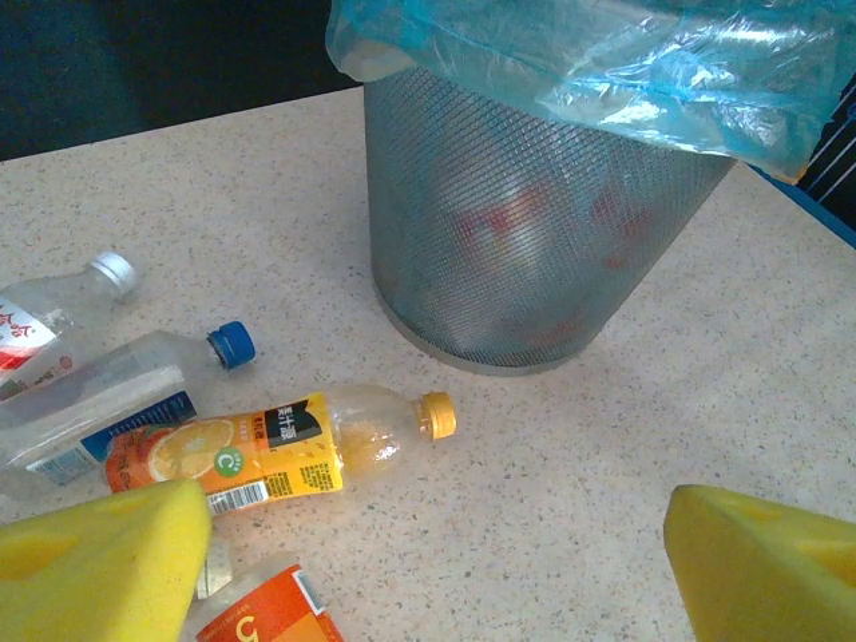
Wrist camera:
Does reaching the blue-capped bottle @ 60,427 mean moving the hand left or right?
left
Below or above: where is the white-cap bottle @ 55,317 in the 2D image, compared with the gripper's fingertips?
above
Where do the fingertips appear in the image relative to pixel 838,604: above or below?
above
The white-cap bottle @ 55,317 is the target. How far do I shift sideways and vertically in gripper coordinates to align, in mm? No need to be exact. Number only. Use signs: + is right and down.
-246, 77
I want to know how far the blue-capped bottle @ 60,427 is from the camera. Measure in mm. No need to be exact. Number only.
298
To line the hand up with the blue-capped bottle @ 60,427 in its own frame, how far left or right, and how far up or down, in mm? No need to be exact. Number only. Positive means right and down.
-217, 118
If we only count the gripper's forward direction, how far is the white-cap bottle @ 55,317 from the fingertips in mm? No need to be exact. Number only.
225
